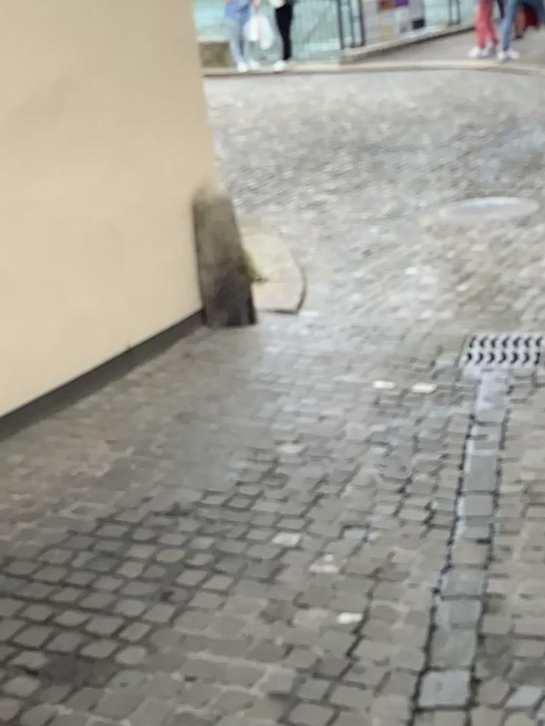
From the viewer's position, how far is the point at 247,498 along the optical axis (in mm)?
3950

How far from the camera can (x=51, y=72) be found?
4843 mm

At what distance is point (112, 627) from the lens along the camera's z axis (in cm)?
319

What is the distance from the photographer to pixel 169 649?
3.06 metres

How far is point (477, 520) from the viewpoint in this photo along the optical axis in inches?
143

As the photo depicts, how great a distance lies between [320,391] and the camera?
4.91m

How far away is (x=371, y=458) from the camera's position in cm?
418

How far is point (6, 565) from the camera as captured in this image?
11.8 ft
